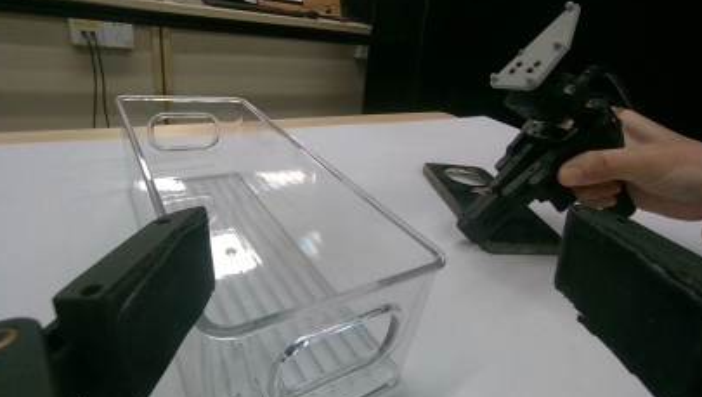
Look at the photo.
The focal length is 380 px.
The range from the camera to the flat dark plate seen at x=465, y=175 is 42.1 centimeters.
The range from the camera to the point at x=39, y=229 is 24.9 centimeters.
The range from the camera to the point at x=468, y=257 is 29.5 centimeters.
The range from the camera to the point at x=663, y=227 is 40.3 centimeters.
The range from the camera to the point at x=434, y=169 is 42.7 centimeters.
The range from the camera to the point at x=30, y=245 is 23.4 centimeters.
The point at x=52, y=9 appears at a camera distance of 82.8 centimeters.
